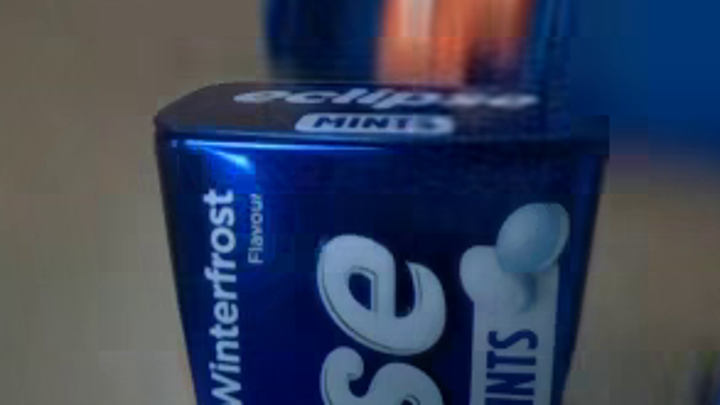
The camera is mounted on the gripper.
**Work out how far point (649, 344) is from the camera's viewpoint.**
28 centimeters

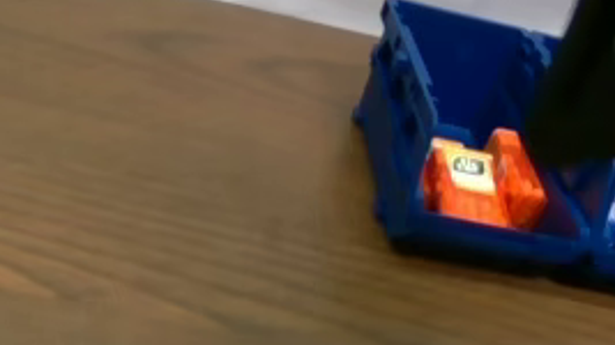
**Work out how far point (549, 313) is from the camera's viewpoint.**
40 centimeters

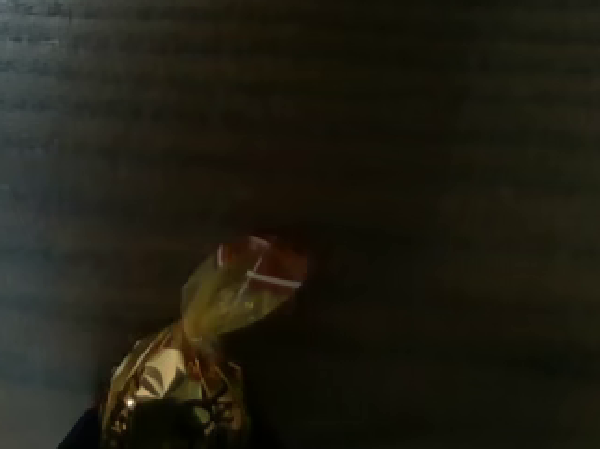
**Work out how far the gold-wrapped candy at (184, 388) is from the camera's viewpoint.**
8 centimeters

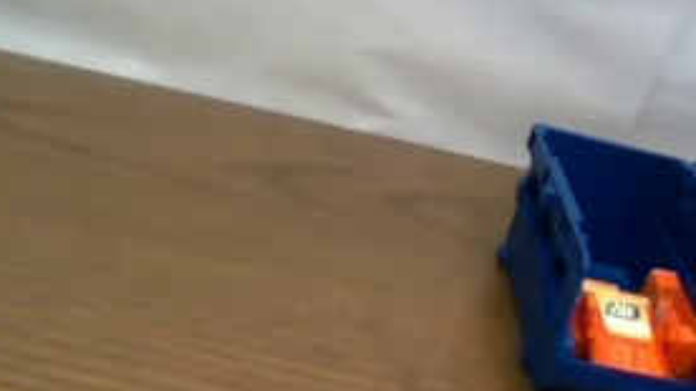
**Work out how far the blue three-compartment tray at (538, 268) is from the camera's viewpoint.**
42 centimeters

